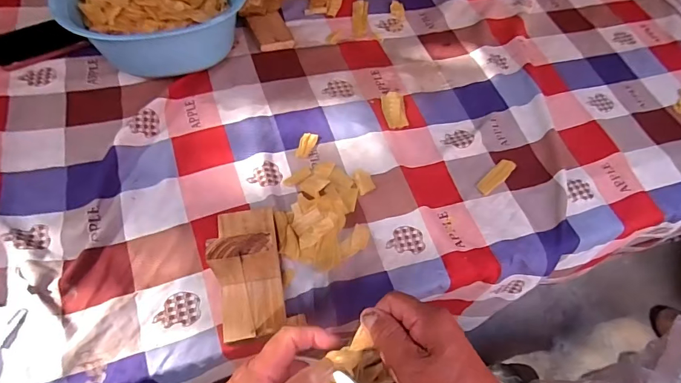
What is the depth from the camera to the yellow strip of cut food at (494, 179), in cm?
62.4
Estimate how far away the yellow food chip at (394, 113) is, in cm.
67.8
